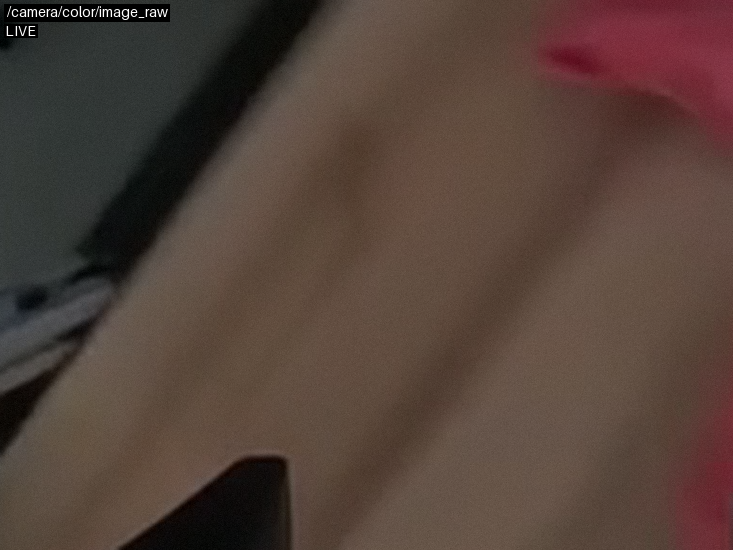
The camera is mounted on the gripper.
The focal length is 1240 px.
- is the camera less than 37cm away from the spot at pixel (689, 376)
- yes
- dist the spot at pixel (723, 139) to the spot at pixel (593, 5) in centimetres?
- Roughly 4.5cm in a straight line.
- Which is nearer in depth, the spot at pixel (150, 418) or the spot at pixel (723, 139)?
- Should be the spot at pixel (723, 139).
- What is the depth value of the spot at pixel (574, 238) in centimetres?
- The camera is 27.8cm from the spot at pixel (574, 238).
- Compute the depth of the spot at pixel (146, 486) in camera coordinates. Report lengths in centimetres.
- 30.8cm or so.
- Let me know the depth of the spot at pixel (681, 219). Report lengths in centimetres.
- 26.9cm or so.
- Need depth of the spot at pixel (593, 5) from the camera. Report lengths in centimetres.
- Approximately 28.8cm.
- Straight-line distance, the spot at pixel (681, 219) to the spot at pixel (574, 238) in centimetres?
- roughly 2.4cm
